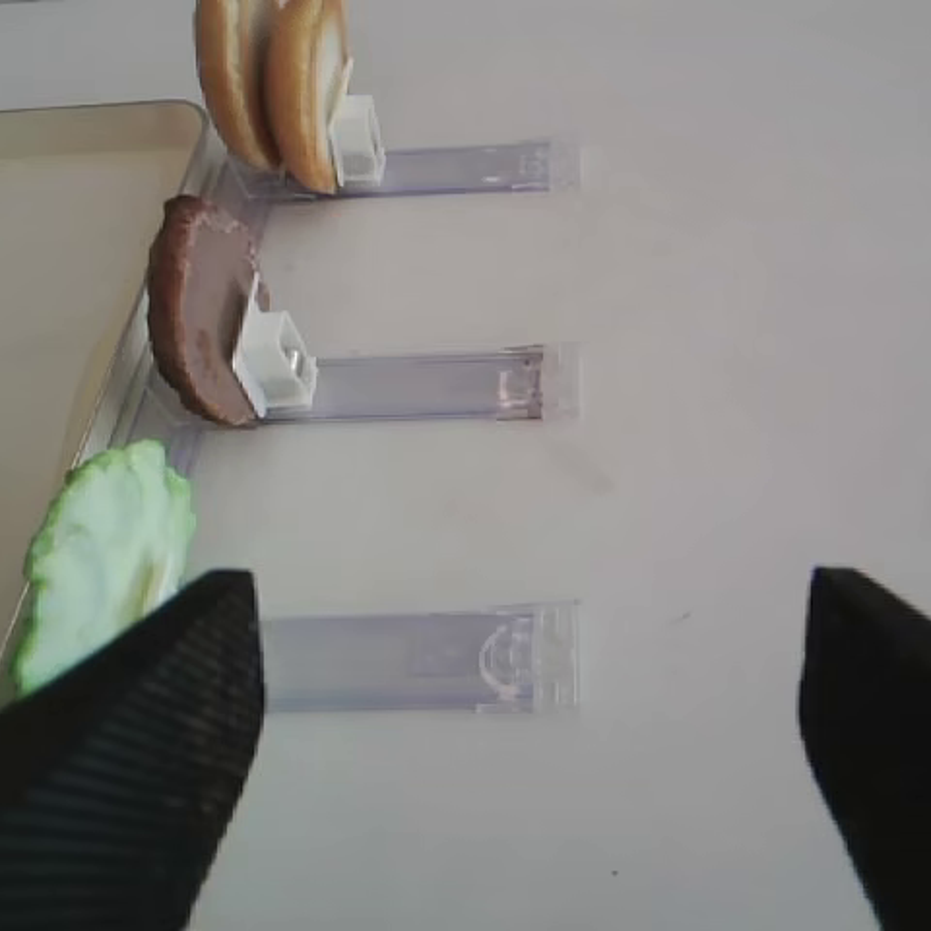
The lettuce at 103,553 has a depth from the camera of 0.281 m.
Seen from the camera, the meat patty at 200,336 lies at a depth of 0.352 m.
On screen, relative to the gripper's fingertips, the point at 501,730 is lower.
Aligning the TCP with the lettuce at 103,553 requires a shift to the left.
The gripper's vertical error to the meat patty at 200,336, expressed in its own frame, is 0.028 m down.
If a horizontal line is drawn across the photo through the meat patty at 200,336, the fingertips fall below it.
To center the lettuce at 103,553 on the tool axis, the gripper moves 0.125 m left and 0.068 m down.
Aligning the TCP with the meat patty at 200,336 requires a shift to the left.
